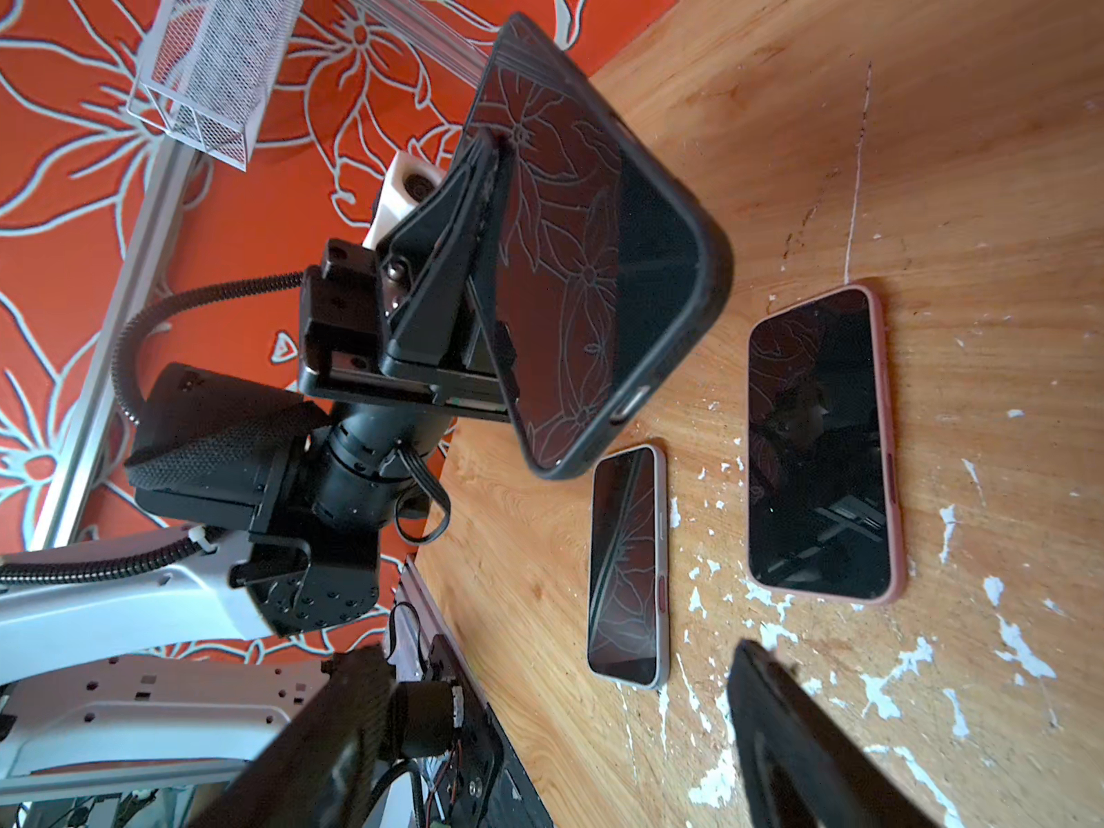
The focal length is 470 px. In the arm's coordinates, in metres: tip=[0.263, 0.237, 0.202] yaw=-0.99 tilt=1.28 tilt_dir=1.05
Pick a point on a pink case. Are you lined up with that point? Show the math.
Pink case: pixel (818, 444)
Going straight down, the gripper lands at: (949, 685)
Offset right in the image ≈ -0.014 m
Offset up in the image ≈ 0.103 m
Image right, in the arm's axes = (cos(yaw), sin(yaw)) = (cos(-0.99), sin(-0.99)) = (0.549, -0.836)
Image up, in the arm's axes = (-sin(yaw), cos(yaw)) = (0.836, 0.549)
Move = offset right × image right + offset up × image up = -0.014 × (0.549, -0.836) + 0.103 × (0.836, 0.549) = (0.078, 0.068) m
Target = tip + move = (0.263, 0.237) + (0.078, 0.068) = (0.341, 0.305) m
Distance to move = √(0.078² + 0.068²) = 0.103 m
Lined up (within 0.02 m)? 0.103 ≥ 0.02, so no
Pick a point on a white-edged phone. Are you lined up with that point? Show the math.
White-edged phone: pixel (628, 566)
Going straight down, the gripper lands at: (949, 685)
Offset right in the image ≈ -0.165 m
Offset up in the image ≈ 0.075 m
Image right, in the arm's axes = (cos(yaw), sin(yaw)) = (cos(-0.99), sin(-0.99)) = (0.549, -0.836)
Image up, in the arm's axes = (-sin(yaw), cos(yaw)) = (0.836, 0.549)
Move = offset right × image right + offset up × image up = -0.165 × (0.549, -0.836) + 0.075 × (0.836, 0.549) = (-0.028, 0.179) m
Target = tip + move = (0.263, 0.237) + (-0.028, 0.179) = (0.235, 0.416) m
Distance to move = √((-0.028)² + 0.179²) = 0.181 m
Lined up (within 0.02 m)? 0.181 ≥ 0.02, so no
